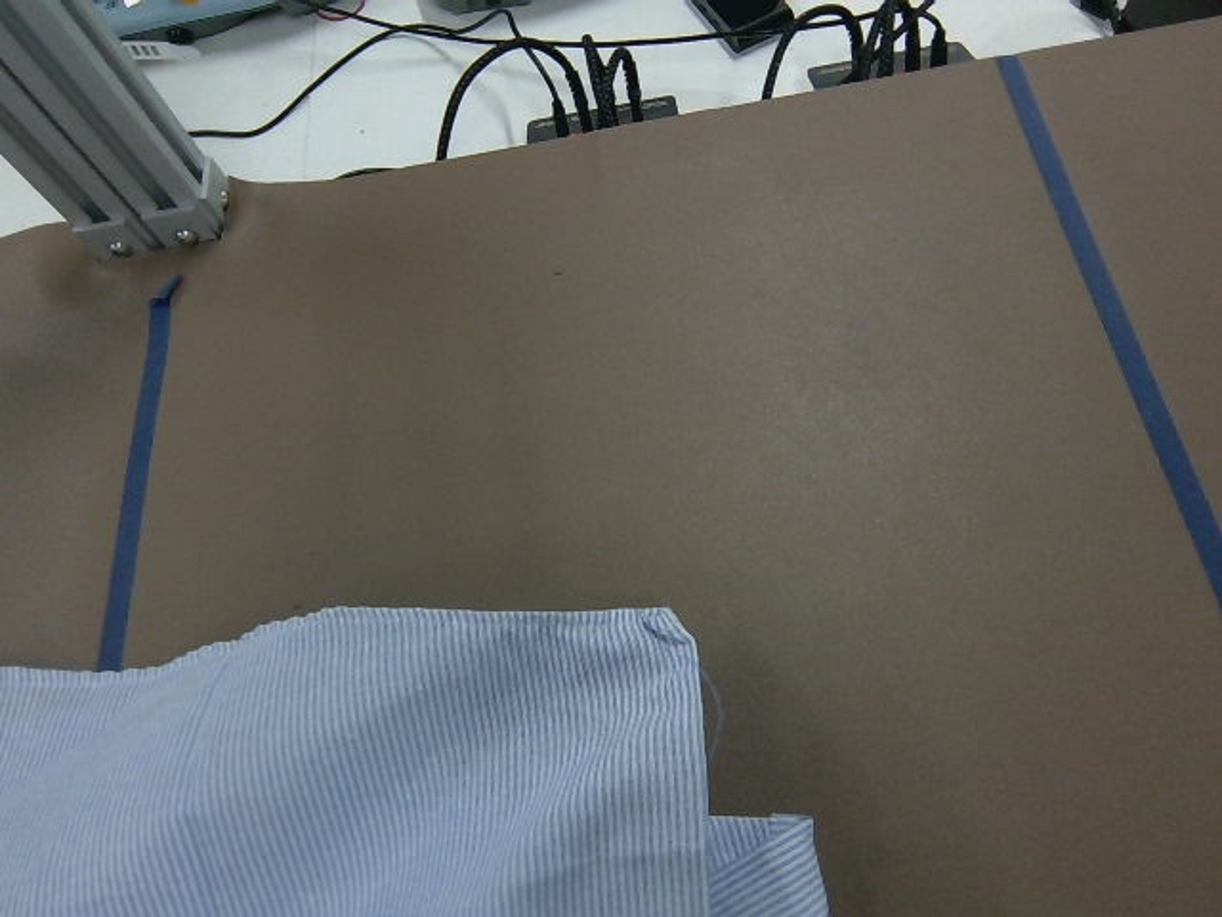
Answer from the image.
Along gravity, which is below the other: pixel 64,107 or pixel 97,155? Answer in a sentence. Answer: Of pixel 64,107 and pixel 97,155, pixel 97,155 is lower.
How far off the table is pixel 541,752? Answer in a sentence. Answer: Pixel 541,752 is 0.0 centimetres above the table.
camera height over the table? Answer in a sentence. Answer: The camera is 30.6 centimetres above the table.
